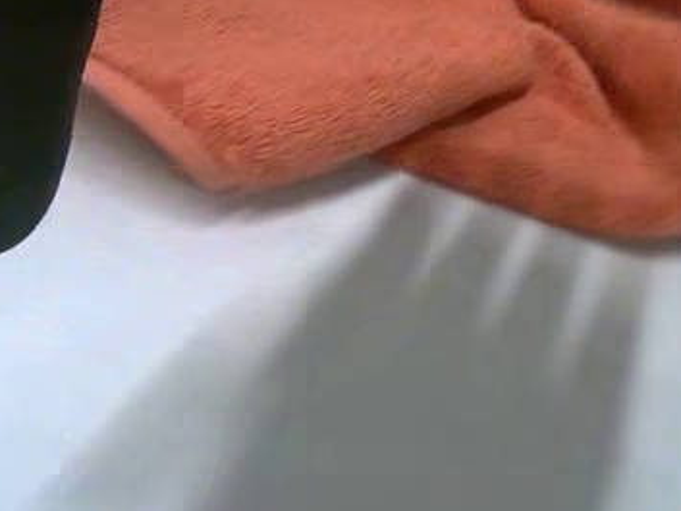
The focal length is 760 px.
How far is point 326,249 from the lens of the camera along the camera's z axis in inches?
9.31

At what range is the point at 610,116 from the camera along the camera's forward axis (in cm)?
27.6

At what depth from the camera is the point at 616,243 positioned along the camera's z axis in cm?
26.6

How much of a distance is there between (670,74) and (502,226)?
8.4 centimetres

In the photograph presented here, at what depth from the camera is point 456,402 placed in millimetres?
203

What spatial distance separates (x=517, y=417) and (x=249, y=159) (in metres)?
0.11

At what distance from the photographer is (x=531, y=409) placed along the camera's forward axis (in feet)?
0.68

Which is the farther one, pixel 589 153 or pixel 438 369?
pixel 589 153

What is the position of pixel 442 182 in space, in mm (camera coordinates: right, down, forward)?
(37, -27, 272)

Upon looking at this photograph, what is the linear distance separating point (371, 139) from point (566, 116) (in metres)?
0.08

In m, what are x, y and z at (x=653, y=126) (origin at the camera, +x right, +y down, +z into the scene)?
(0.115, -0.047, 0.266)

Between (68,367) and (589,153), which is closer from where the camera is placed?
(68,367)

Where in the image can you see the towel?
(394,45)

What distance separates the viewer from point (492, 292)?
0.24 m

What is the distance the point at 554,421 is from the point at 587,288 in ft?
0.19

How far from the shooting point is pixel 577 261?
25.5 cm

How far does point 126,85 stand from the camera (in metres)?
0.23
